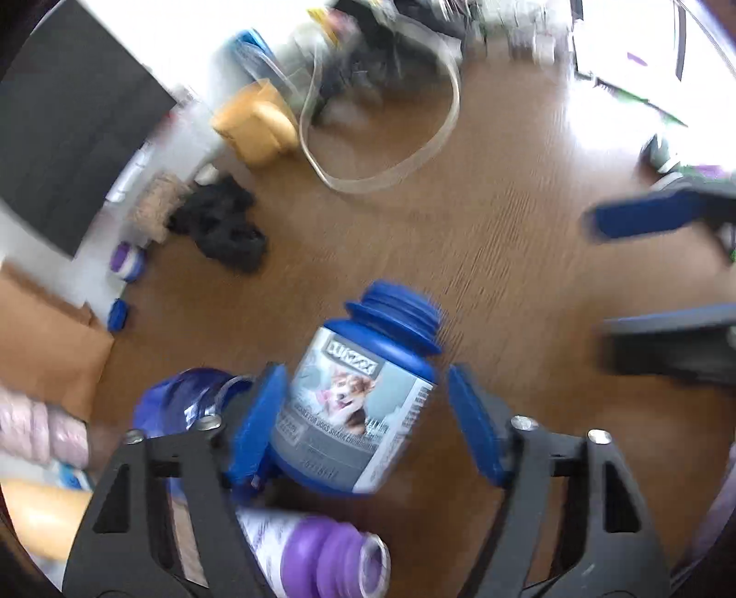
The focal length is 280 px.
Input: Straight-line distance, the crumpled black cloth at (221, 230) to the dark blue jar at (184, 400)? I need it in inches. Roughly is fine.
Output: about 6 inches
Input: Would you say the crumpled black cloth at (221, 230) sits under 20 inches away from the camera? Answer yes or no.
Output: yes
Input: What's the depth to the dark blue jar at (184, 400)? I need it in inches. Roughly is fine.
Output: about 4 inches
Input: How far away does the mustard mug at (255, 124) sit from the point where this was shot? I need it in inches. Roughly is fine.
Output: about 10 inches
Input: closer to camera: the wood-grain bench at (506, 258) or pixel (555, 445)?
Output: pixel (555, 445)
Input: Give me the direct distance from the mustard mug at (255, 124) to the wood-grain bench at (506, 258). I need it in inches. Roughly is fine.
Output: about 11 inches
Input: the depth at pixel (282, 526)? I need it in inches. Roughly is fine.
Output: about 4 inches
